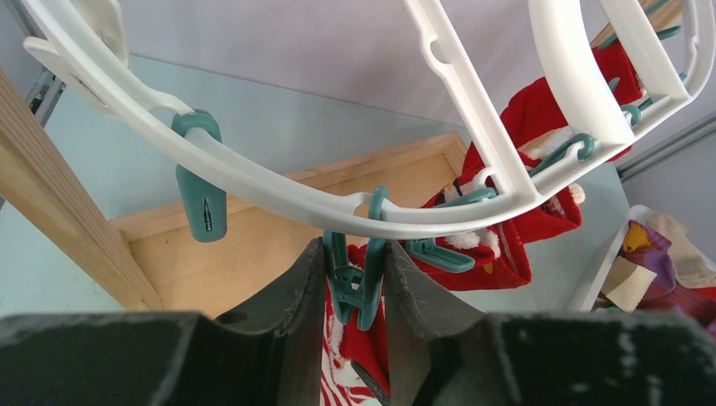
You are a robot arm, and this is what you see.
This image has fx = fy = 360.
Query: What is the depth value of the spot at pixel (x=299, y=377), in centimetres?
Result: 7.3cm.
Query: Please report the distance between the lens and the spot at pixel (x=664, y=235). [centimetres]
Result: 62.1cm, roughly.
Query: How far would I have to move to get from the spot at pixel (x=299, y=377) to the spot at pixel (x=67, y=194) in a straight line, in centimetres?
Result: Around 19.5cm, point to point.
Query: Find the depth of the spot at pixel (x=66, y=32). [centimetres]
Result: The depth is 9.3cm.
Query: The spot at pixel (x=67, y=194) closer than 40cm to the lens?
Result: Yes.
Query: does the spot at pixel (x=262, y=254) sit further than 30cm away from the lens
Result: Yes.
